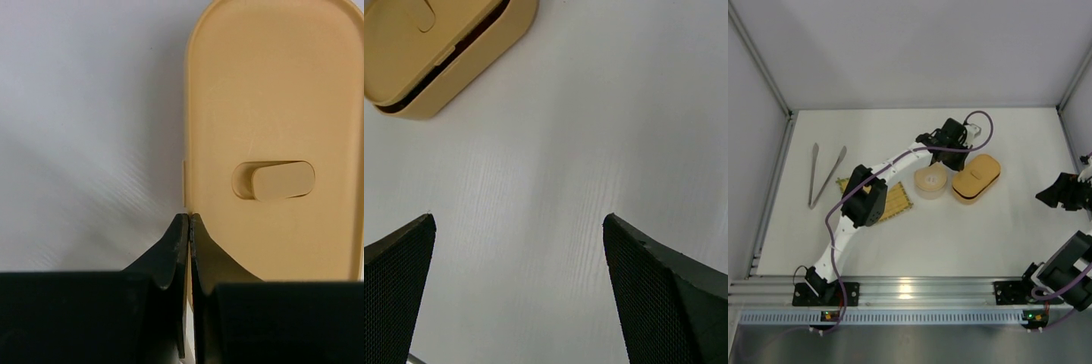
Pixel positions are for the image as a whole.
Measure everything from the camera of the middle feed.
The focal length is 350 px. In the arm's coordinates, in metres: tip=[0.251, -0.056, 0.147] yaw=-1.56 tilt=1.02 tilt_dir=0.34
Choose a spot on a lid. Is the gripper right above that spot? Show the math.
Lid: pixel (432, 23)
Spot straight below the gripper: (600, 212)
Offset right in the image ~ -0.129 m
Offset up in the image ~ 0.159 m
Image right, in the arm's axes = (cos(yaw), sin(yaw)) = (cos(-1.56), sin(-1.56)) = (0.011, -1.000)
Image up, in the arm's axes = (-sin(yaw), cos(yaw)) = (1.000, 0.011)
Move = offset right * image right + offset up * image up = -0.129 * (0.011, -1.000) + 0.159 * (1.000, 0.011) = (0.158, 0.131) m
New position = tip + move = (0.251, -0.056) + (0.158, 0.131) = (0.409, 0.075) m
Distance to move = sqrt(0.158**2 + 0.131**2) = 0.205 m
Lined up (within 0.02 m)? 0.205 >= 0.02, so no
